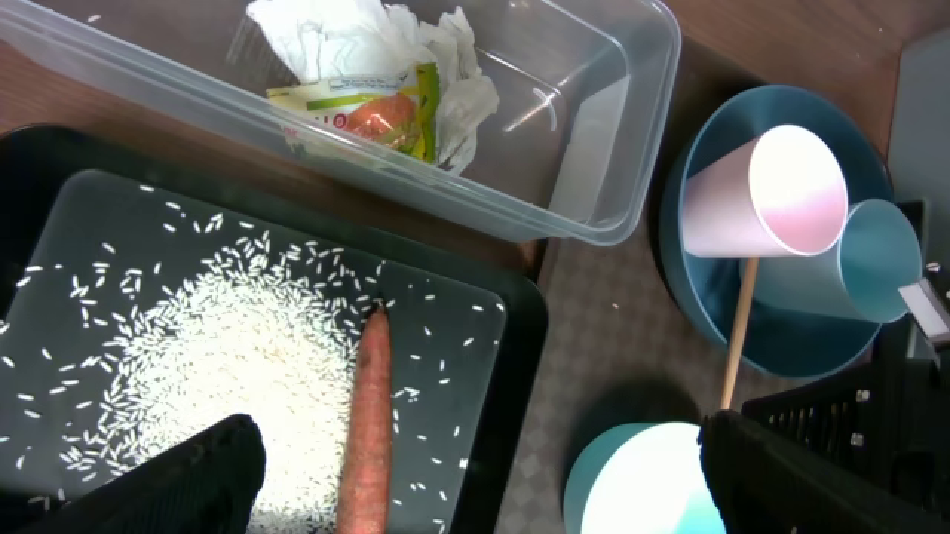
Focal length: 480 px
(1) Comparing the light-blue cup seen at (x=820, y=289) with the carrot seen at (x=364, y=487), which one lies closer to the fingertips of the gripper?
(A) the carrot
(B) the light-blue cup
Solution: A
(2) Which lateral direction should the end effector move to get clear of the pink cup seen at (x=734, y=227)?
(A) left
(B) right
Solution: A
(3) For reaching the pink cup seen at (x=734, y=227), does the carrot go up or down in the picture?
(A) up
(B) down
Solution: A
